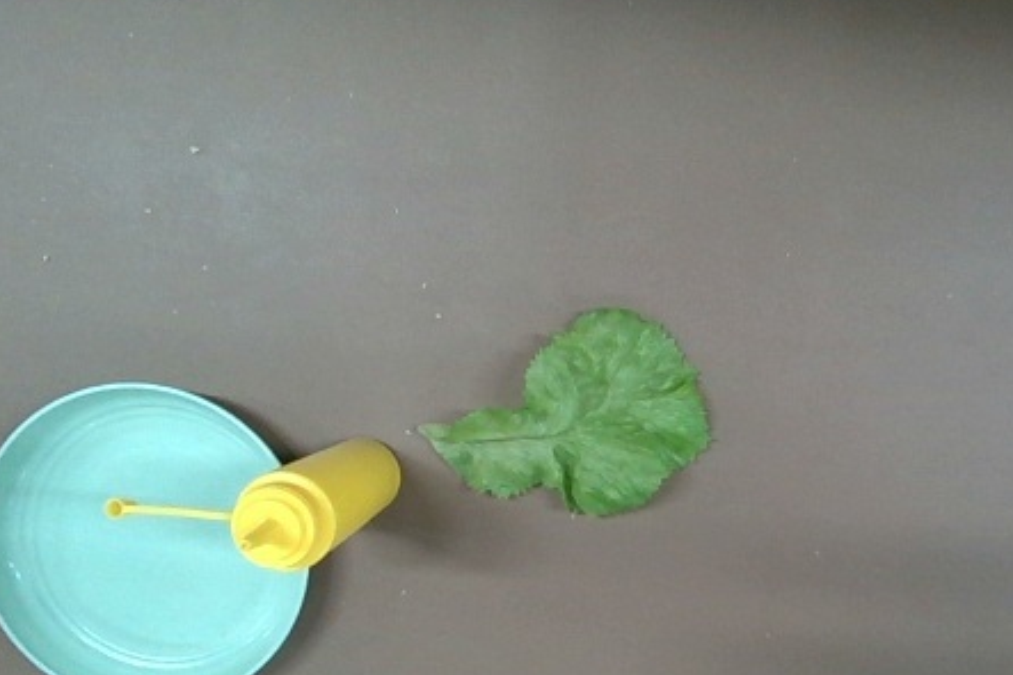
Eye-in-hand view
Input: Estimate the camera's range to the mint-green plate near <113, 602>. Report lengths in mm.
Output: Roughly 549 mm
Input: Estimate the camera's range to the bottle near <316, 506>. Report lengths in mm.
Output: Roughly 424 mm
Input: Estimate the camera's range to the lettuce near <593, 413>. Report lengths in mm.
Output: Roughly 538 mm
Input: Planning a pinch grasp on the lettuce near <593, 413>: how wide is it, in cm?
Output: Roughly 14.7 cm
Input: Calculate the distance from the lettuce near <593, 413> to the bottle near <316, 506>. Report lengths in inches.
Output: Roughly 7.0 in
